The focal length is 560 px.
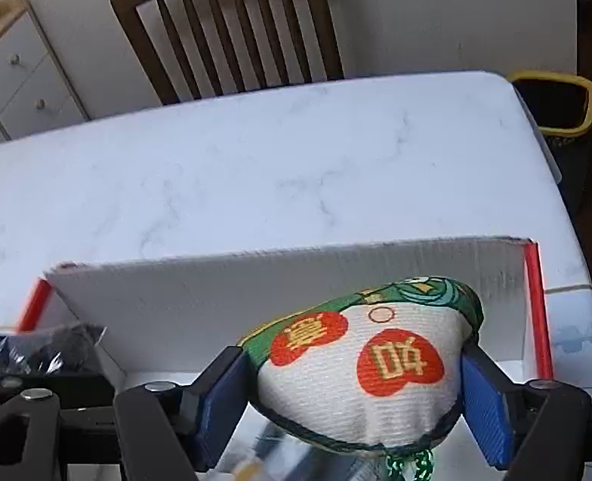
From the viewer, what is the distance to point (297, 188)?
0.47 meters

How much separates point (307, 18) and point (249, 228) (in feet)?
2.65

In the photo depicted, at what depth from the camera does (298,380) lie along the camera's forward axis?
0.13 m

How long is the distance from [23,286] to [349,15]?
38.23 inches

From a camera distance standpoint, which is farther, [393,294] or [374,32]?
[374,32]

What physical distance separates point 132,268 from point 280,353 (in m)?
0.19

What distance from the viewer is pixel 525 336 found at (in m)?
0.29

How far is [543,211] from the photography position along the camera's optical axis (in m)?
0.38

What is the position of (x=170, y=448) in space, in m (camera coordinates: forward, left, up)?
(0.077, 0.019, -0.030)

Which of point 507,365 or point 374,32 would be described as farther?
point 374,32

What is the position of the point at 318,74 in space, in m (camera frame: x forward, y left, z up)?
(1.216, -0.046, 0.367)

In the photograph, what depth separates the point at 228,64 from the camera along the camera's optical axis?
1.20 m

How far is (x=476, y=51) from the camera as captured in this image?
1.23 m

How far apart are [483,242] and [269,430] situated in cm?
13.7

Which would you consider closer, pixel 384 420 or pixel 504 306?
pixel 384 420

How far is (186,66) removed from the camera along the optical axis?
1.20 m

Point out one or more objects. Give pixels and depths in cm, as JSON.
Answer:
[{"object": "stuffed cloth charm", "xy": [368, 370], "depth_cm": 12.4}]

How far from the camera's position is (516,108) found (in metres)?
0.47
